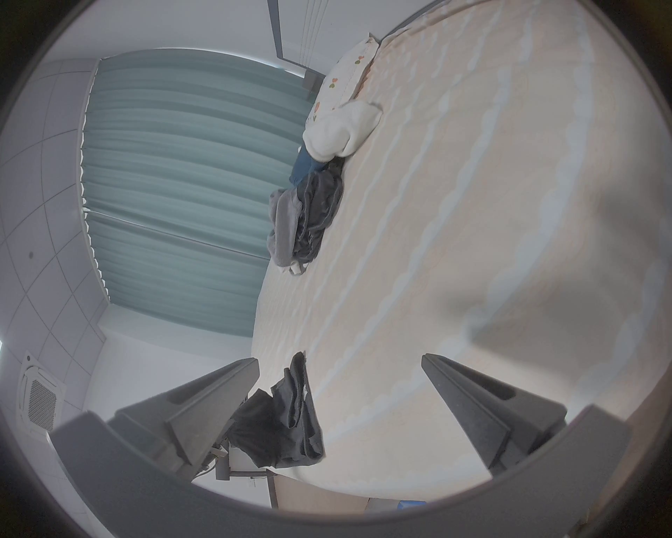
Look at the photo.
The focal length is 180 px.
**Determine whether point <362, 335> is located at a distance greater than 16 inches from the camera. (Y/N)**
N

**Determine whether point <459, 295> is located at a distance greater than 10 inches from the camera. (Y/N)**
N

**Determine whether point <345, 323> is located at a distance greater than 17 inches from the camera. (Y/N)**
N

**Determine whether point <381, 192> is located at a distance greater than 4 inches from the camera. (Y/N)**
Y

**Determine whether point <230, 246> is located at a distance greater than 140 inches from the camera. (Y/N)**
N

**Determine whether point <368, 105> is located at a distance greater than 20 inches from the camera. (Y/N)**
N

